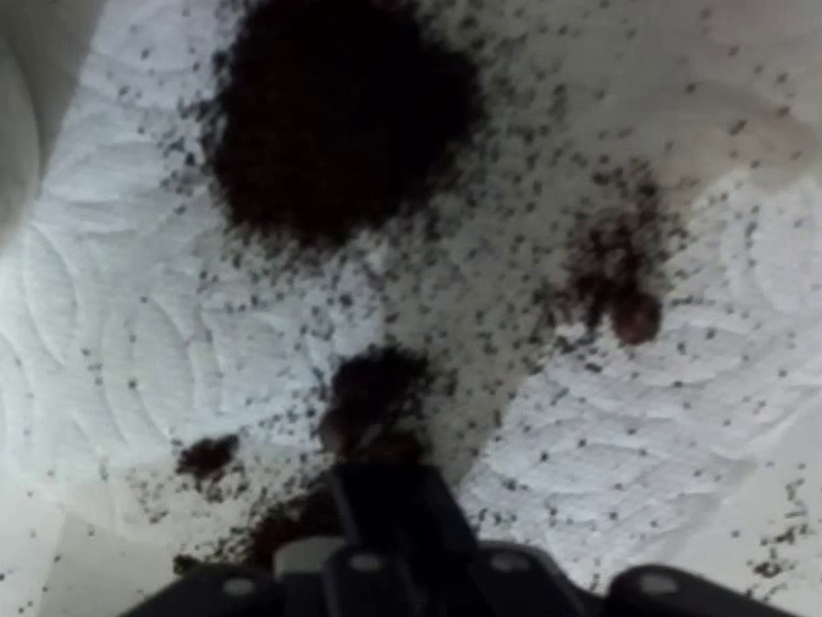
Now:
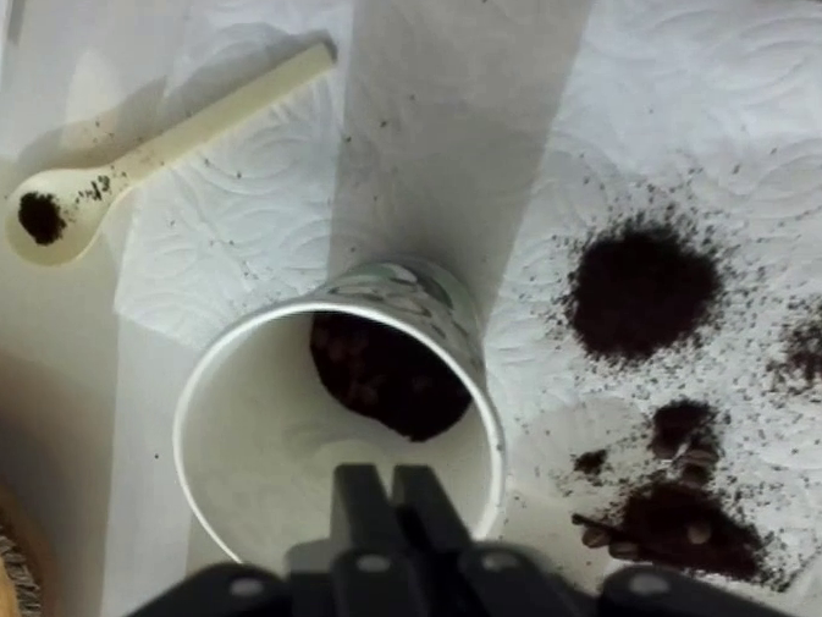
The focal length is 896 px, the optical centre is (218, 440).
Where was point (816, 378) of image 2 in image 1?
[603, 325]
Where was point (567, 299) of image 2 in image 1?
[207, 111]
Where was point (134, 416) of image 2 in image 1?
out of view
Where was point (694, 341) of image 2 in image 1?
[426, 225]
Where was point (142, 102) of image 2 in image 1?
out of view
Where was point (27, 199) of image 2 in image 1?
out of view
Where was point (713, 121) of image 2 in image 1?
out of view
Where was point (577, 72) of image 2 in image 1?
out of view
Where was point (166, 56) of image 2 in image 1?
out of view
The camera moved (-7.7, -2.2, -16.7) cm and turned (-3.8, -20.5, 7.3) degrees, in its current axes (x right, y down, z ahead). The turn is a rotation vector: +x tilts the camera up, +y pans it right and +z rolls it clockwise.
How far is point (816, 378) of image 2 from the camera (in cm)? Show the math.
In image 1: (603, 325)
Lens distortion: small
Without the rotation = (603, 325) rotated by (3.8, 20.5, -7.3) degrees = (1055, 137)
Shift in y = 137 - 378 = -241 px
Pixels from centre = 137 - 440 = -303 px
Depth = (focal length × move down - pixels from centre × move ahead) / shift = (896 × (-2.2) - (-303) × (-16.7)) / (-241) = (-1971.2 - 5060.1) / (-241) = -7031.3 / (-241) = 29.2 cm
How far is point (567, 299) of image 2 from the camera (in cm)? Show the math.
In image 1: (207, 111)
Lens distortion: small
Without the rotation = (207, 111) rotated by (3.8, 20.5, -7.3) degrees = (493, 4)
Shift in y = 4 - 299 = -295 px
Pixels from centre = 4 - 440 = -436 px
Depth = (focal length × move down - pixels from centre × move ahead) / shift = (896 × (-2.2) - (-436) × (-16.7)) / (-295) = (-1971.2 - 7281.2) / (-295) = -9252.4 / (-295) = 31.4 cm
